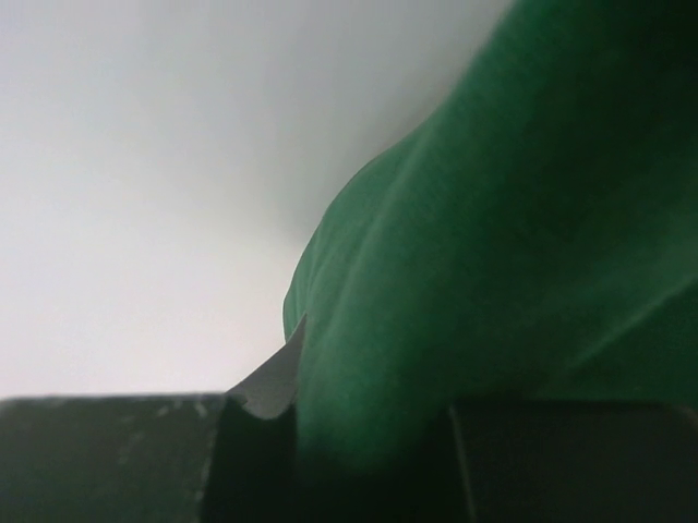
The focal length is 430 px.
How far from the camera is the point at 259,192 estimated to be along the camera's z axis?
0.744ft

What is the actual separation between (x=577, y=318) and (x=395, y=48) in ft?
0.466

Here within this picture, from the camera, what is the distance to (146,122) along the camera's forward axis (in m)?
0.175

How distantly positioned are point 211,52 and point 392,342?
0.140 metres

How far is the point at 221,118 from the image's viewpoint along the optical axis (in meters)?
0.182

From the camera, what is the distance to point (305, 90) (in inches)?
7.07

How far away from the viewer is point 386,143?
216 mm

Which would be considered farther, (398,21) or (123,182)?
(123,182)

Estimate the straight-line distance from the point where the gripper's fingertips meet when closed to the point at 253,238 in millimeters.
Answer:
130

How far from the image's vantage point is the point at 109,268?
0.256 m

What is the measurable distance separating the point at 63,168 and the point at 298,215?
0.116 metres

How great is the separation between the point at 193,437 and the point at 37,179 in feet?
0.681

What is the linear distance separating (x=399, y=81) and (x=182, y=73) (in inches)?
3.50

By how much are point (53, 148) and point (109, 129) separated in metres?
0.026

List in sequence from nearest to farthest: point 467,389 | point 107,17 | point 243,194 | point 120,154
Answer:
point 467,389
point 107,17
point 120,154
point 243,194

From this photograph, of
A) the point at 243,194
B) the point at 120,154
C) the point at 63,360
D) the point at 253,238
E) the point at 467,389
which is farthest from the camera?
the point at 63,360

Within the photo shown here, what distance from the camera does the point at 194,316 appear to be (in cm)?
33.0

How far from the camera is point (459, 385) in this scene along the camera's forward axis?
6.4 cm

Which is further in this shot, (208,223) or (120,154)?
(208,223)

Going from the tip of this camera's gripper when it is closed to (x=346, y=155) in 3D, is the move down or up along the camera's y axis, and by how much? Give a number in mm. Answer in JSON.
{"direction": "up", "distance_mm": 72}

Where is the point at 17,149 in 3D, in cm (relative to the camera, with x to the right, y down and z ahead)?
(-13.7, -4.6, 17.3)

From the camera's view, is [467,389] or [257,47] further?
[257,47]

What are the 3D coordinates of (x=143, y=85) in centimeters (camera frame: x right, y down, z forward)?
(-7.9, -6.7, 16.1)

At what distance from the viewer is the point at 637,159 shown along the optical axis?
6.0 cm

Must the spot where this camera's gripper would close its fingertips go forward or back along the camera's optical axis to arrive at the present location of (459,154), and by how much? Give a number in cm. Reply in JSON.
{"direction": "back", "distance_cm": 8.9}

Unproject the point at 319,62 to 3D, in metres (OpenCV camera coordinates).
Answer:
(-0.013, -0.079, 0.169)

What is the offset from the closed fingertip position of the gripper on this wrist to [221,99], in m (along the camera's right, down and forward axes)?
(-0.052, -0.084, 0.025)
